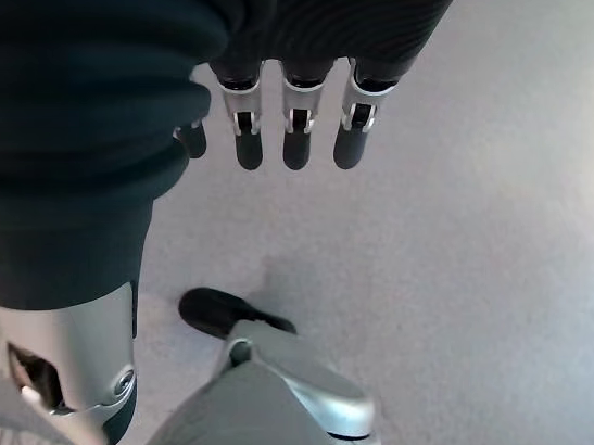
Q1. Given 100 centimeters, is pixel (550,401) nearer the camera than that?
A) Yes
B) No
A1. A

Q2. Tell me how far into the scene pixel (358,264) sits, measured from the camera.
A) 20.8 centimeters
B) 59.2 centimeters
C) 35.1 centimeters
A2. B

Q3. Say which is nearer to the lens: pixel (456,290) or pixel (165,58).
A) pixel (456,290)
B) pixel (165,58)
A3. B

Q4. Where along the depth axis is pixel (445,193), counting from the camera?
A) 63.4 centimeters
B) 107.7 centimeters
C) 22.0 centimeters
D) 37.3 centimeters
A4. A

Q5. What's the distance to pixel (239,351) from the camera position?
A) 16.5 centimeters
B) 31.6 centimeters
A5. B

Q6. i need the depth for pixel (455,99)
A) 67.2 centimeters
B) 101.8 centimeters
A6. A

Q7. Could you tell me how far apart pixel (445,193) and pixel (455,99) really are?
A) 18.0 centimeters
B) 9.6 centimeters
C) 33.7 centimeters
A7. A

